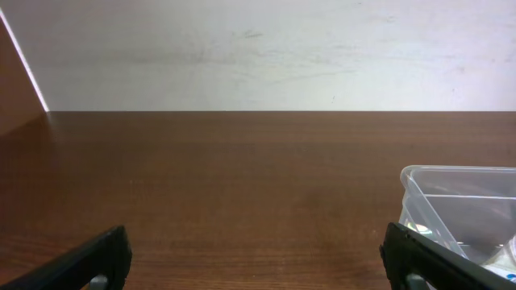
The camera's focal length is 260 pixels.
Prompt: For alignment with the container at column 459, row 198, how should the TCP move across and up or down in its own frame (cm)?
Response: It's 20 centimeters to the right and 9 centimeters down.

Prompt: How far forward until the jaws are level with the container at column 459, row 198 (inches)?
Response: Approx. 5 inches.

